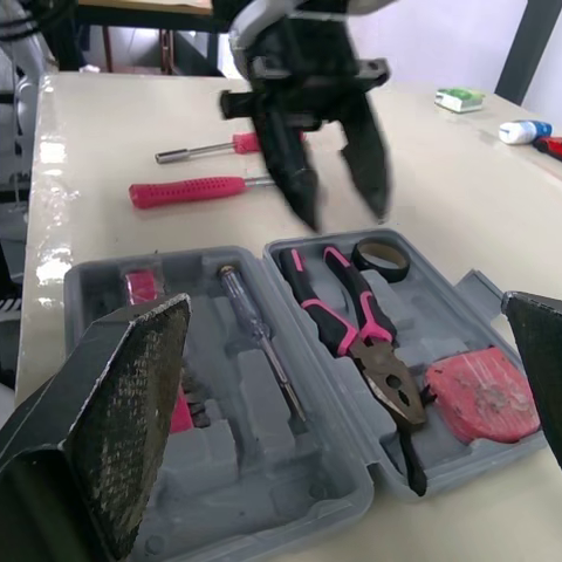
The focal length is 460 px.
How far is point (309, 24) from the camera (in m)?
0.220
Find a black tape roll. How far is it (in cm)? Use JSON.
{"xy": [382, 259], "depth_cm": 34.0}
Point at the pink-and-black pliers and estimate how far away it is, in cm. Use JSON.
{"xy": [357, 340], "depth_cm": 27.2}
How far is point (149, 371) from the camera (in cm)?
7.7
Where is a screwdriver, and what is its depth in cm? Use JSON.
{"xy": [264, 340], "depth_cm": 26.6}
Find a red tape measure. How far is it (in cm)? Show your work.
Pixel: (480, 393)
Edges: (467, 353), (497, 442)
Apparent size = √((497 − 467)² + (442 − 353)²) = 94 px
Real size ≈ 5.4 cm
Depth = focal length × real size ÷ apparent size = 460 × 5.4 ÷ 94 = 26.4 cm
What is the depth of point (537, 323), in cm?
8.7
